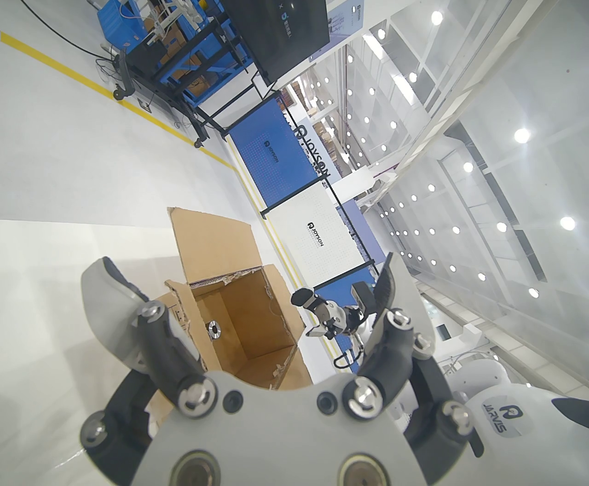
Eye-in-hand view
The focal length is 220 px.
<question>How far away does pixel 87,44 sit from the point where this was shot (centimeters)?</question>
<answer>154.7 centimeters</answer>
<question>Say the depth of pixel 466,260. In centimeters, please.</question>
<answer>589.6 centimeters</answer>
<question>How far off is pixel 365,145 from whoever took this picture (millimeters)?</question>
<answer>6620 millimeters</answer>
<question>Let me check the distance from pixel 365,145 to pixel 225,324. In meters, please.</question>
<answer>7.375 meters</answer>
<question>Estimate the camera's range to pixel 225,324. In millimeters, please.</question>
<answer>598 millimeters</answer>
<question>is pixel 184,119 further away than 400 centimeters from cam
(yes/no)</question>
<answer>no</answer>
